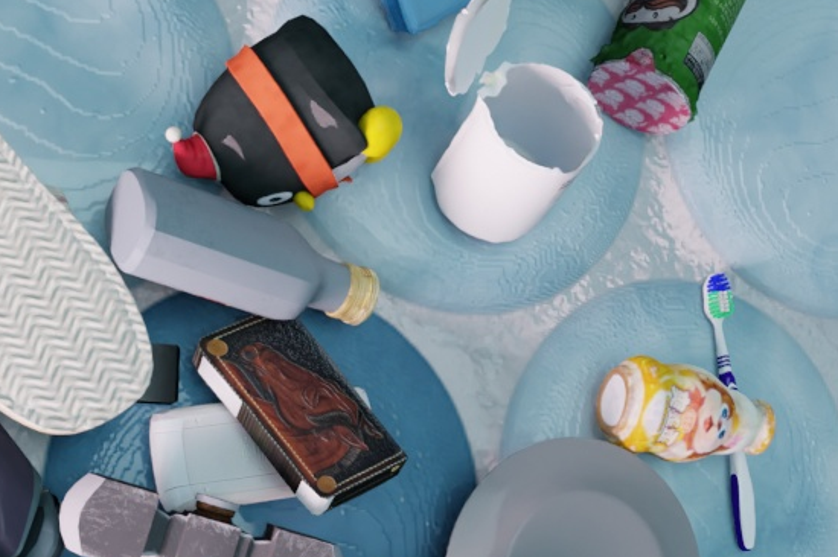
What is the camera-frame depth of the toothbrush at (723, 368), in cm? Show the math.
Edge pixels: (715, 272), (744, 550)
Physical size across the line of sight ≈ 18.6 cm
Size in the image = √((744 − 715)² + (550 − 272)²) = 280 px
Focal length ≈ 1400 px
Depth = focal length × physical size ÷ size in the image = 1400 × 18.6 ÷ 280 = 93.0 cm
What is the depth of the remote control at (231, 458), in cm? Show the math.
Edge pixels: (157, 493), (295, 493)
Physical size across the line of sight ≈ 8.1 cm
Size in the image = 295 − 157 = 138 px
Depth = focal length × physical size ÷ size in the image = 1400 × 8.1 ÷ 138 = 82.2 cm
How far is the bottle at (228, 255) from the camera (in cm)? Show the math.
Edge pixels: (110, 214), (377, 299)
Physical size across the line of sight ≈ 16.0 cm
Size in the image = √((377 − 110)² + (299 − 214)²) = 280 px
Depth = focal length × physical size ÷ size in the image = 1400 × 16.0 ÷ 280 = 80.0 cm
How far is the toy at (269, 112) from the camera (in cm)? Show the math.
Edge pixels: (182, 173), (336, 41)
Physical size across the line of sight ≈ 11.8 cm
Size in the image = √((336 − 182)² + (173 − 41)²) = 203 px
Depth = focal length × physical size ÷ size in the image = 1400 × 11.8 ÷ 203 = 81.4 cm
